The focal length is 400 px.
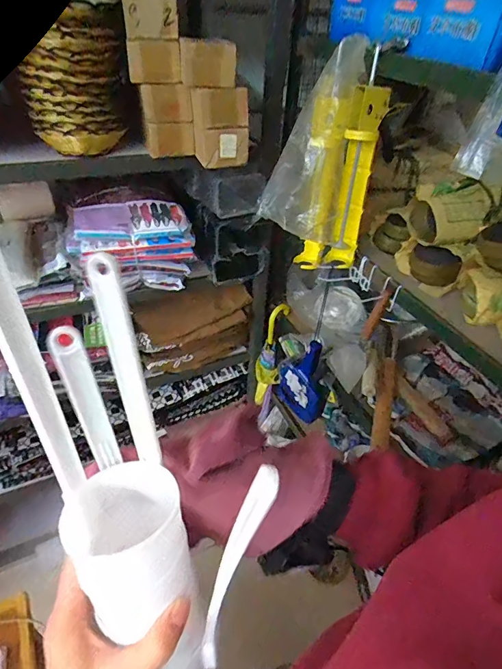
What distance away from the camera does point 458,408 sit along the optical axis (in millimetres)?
789

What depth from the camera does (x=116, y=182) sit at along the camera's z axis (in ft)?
3.042

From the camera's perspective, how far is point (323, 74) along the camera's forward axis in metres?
0.631

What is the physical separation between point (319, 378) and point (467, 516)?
666 mm

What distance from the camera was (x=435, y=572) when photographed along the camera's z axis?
23.7 cm

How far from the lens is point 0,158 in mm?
743

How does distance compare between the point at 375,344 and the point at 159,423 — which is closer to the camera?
the point at 375,344

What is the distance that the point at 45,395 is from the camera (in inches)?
9.23

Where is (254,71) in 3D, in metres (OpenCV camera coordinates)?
(0.006, -0.528, 0.811)

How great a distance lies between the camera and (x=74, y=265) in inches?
33.71

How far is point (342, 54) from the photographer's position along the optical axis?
1.964 ft

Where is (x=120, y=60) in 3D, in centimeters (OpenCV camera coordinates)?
(-21.4, -45.1, 66.5)

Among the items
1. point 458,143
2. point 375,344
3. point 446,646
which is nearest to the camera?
point 446,646

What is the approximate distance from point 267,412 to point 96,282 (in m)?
1.206

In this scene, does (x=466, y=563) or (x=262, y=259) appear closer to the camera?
(x=466, y=563)

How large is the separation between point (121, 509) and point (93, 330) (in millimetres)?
741

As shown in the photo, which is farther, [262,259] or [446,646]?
[262,259]

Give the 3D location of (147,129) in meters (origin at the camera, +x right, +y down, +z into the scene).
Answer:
(-0.190, -0.376, 0.741)

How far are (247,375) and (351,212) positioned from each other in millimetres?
708

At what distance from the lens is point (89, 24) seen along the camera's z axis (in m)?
0.624

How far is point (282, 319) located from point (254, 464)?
794 millimetres

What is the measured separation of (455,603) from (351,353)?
0.728 metres

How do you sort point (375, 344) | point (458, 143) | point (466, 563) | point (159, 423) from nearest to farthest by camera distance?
point (466, 563) < point (458, 143) < point (375, 344) < point (159, 423)
